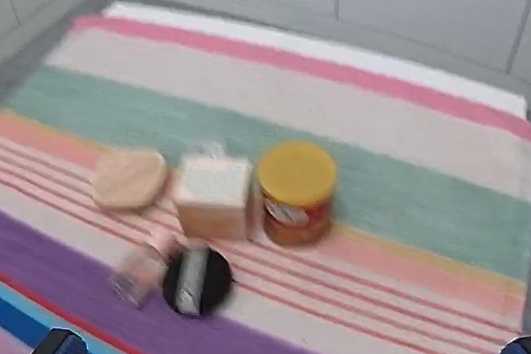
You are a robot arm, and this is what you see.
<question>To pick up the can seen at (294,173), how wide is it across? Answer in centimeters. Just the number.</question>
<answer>5.0</answer>
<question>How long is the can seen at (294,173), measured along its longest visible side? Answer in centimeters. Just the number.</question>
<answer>7.7</answer>
